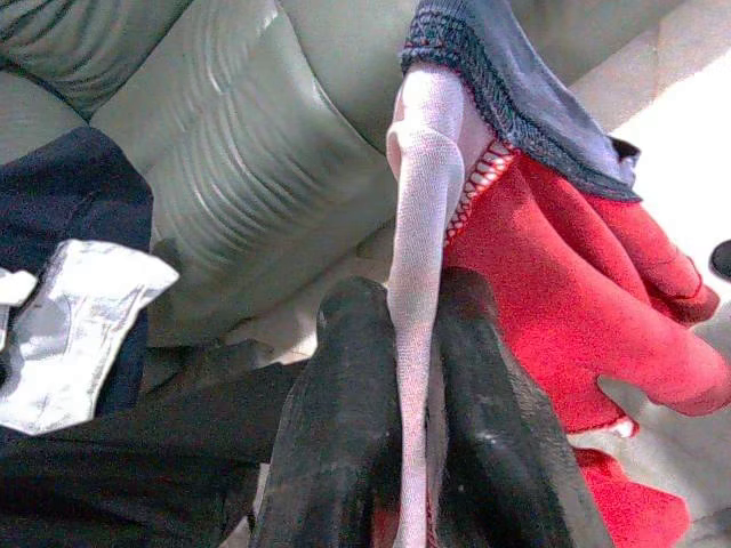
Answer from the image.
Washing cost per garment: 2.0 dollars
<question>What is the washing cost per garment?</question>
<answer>The washing cost is 2.0 dollars per garment.</answer>
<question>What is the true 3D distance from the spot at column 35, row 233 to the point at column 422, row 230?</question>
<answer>About 49.6 cm</answer>
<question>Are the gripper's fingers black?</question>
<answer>Yes, the gripper's fingers are black.</answer>
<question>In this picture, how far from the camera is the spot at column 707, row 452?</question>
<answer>About 61.4 cm</answer>
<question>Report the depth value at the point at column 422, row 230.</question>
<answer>About 7.2 cm</answer>
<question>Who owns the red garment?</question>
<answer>Can't tell from the photo.</answer>
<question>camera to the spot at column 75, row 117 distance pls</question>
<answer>About 95.1 cm</answer>
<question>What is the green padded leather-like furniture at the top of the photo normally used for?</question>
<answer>It is normally used for sitting on.</answer>
